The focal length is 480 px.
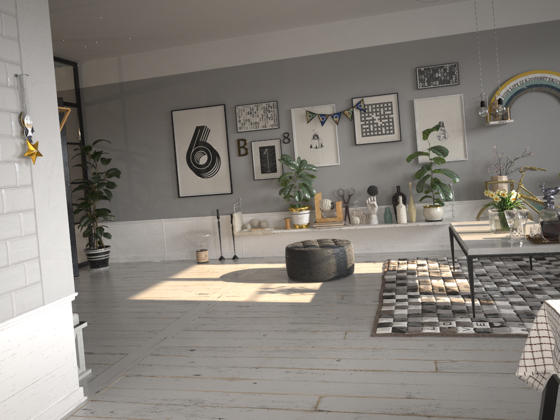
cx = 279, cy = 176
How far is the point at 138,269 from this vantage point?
6.43 m

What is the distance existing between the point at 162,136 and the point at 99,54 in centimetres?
145

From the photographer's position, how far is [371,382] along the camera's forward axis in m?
2.59

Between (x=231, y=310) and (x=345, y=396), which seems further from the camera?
(x=231, y=310)

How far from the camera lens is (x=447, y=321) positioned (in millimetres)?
3350

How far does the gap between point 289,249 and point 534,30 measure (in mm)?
3834

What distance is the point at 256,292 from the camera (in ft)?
15.3

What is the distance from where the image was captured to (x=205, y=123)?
6.71m

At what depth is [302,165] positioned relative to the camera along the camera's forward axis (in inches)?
241

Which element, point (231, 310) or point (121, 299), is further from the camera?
point (121, 299)

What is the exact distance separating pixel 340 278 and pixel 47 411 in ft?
10.0

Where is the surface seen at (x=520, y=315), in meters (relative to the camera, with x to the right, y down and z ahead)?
(1.68, 0.97, 3.38)

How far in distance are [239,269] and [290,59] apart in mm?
2805

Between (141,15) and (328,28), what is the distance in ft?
7.69

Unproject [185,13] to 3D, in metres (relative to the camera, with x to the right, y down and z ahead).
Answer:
(-1.07, -1.83, 5.44)

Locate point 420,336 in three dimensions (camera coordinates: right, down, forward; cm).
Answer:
(93, 105, 318)

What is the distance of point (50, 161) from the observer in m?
2.53

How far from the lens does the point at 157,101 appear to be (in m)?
6.91

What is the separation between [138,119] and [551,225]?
5.49 meters

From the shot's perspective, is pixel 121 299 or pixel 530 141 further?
pixel 530 141

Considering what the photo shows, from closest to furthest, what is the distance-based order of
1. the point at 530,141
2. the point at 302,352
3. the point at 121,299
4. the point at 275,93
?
the point at 302,352
the point at 121,299
the point at 530,141
the point at 275,93

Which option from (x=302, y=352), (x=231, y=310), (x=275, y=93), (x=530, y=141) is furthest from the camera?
(x=275, y=93)

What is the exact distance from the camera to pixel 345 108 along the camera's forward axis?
6245mm
